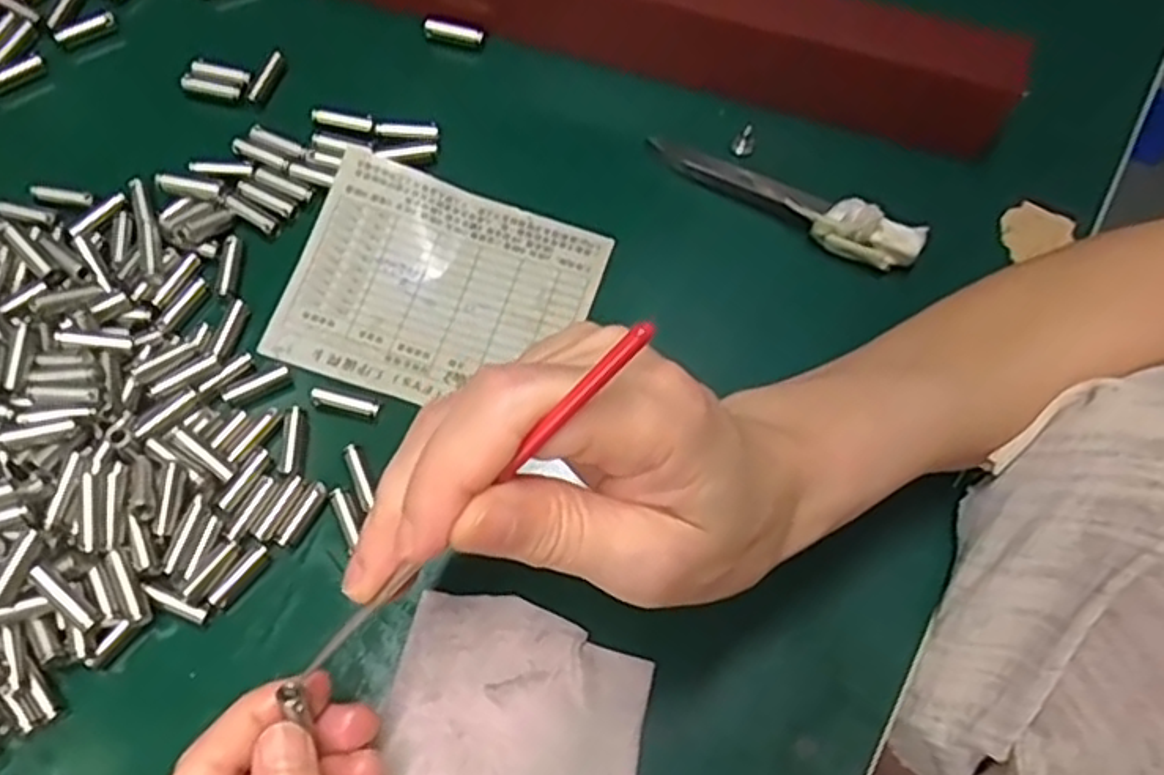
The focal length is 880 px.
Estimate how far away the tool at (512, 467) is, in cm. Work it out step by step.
Opposite edges: (652, 323), (295, 683)
Real size parallel to the image plane ≈ 11.2 cm
Size in the image = √((652 − 295)² + (683 − 323)²) = 507 px
Depth = focal length × real size ÷ size in the image = 880 × 11.2 ÷ 507 = 19.4 cm
